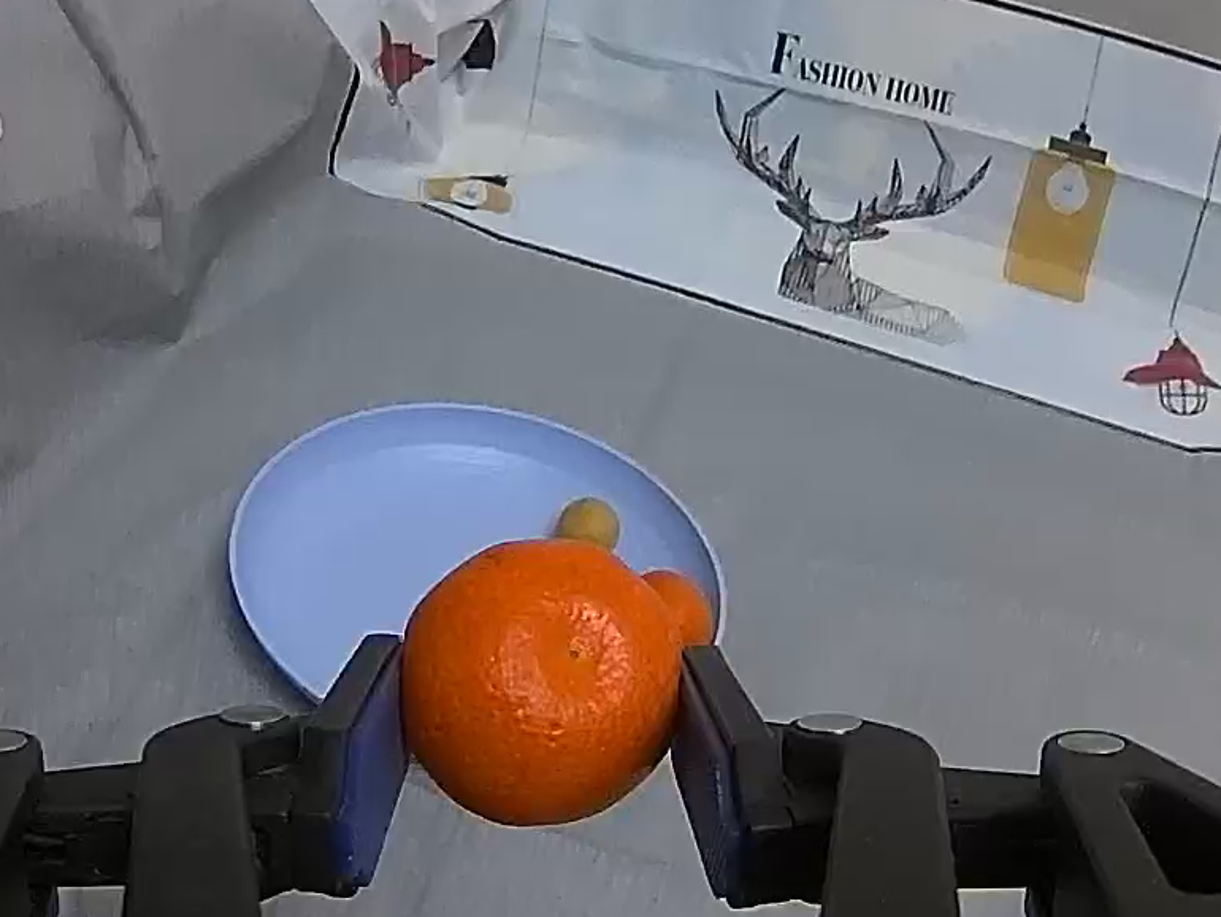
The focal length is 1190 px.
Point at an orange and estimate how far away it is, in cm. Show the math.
Location: (539, 682)
Edges: (540, 541), (540, 824)
Apparent span = 824 − 541 = 283 px
Real span ≈ 3.2 cm
Depth = focal length × real span / apparent span = 1190 × 3.2 / 283 = 13.5 cm
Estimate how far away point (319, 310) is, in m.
0.624
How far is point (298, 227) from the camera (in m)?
0.675
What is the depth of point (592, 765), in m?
0.123
